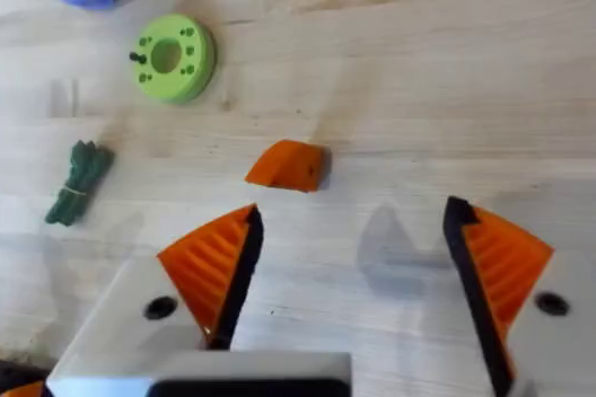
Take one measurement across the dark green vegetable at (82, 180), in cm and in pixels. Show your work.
True size ~ 9.2 cm
Edge pixels: (65, 225), (96, 145)
Size in pixels = sqrt((96 - 65)**2 + (225 - 145)**2) = 86 px
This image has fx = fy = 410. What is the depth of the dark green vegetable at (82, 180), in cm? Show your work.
Depth = focal length * true size / size in pixels = 410 * 9.2 / 86 = 43.9 cm
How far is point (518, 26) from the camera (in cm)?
33.5
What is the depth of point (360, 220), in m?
0.360
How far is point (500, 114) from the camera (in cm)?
33.3
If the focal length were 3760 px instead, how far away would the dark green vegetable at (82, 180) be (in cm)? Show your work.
Depth = focal length * true size / size in pixels = 3760 * 9.2 / 86 = 402.2 cm
